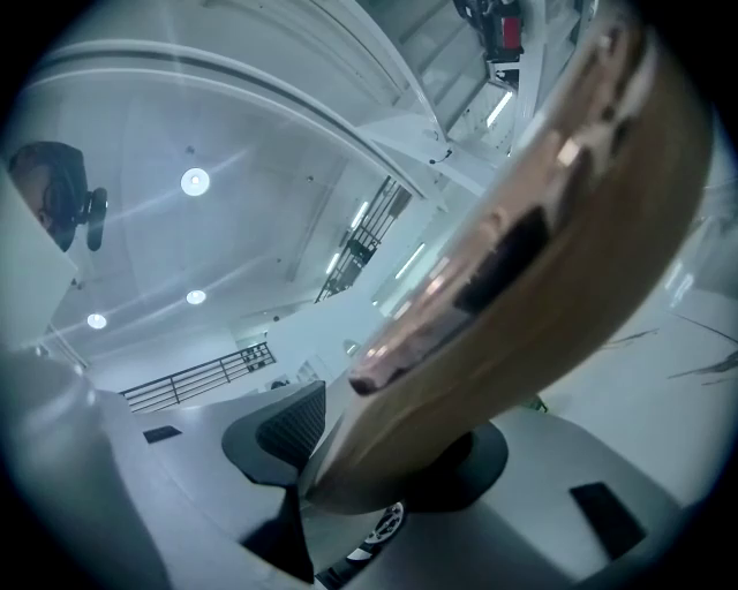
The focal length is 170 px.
> Is the spot at pixel [291, 171] out past 6 m from the camera? Return JSON.
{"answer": false}
> Which one is farther, camera-wise: the spot at pixel [243, 231] or the spot at pixel [262, 252]? Return JSON.
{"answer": "spot at pixel [262, 252]"}
> I'd like the distance from the camera to the spot at pixel [262, 250]. (Unit: m) Return JSON.
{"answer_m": 4.16}
> How far do you reckon the spot at pixel [291, 171] is from the spot at pixel [262, 252], in m? Return JSON.
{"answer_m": 2.21}
> How far away does the spot at pixel [271, 379] sit from the point where this was shot, in m? Return JSON.
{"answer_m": 3.46}
> I want to know how far the spot at pixel [278, 292] is from the camera. (Unit: m) Return JSON.
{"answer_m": 5.19}
> Say the depth of the spot at pixel [254, 257]. (Unit: m) Return JSON.
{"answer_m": 4.09}
